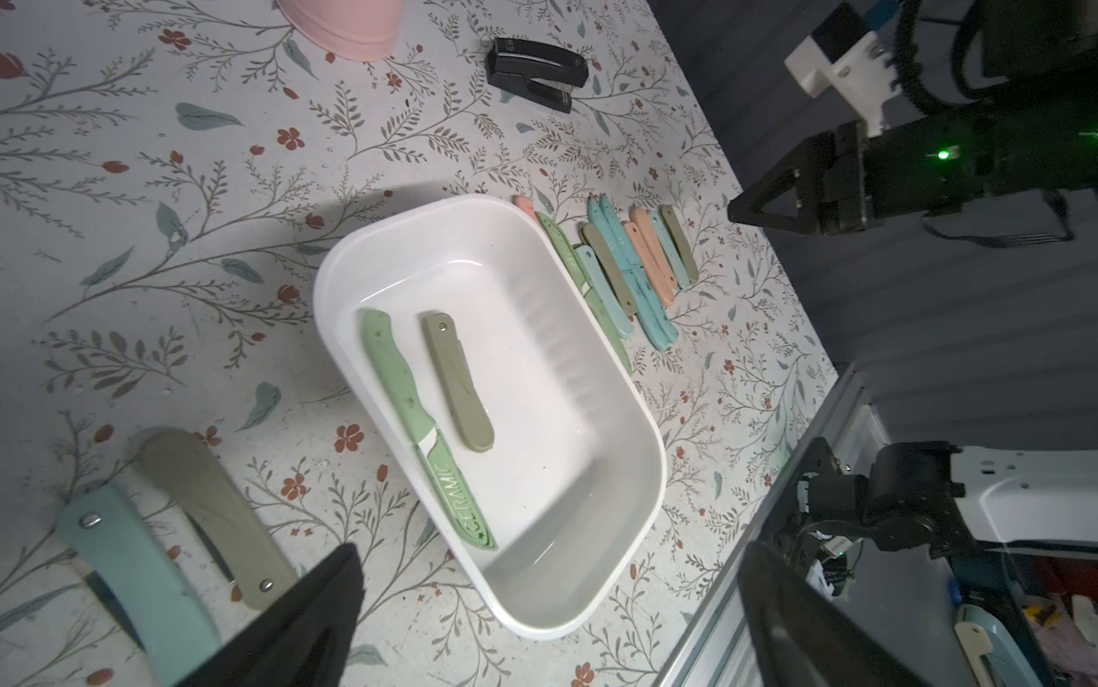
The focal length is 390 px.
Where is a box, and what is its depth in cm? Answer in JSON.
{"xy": [565, 416], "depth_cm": 32.8}
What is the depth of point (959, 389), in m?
0.575
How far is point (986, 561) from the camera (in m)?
0.600
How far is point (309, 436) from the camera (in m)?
0.231
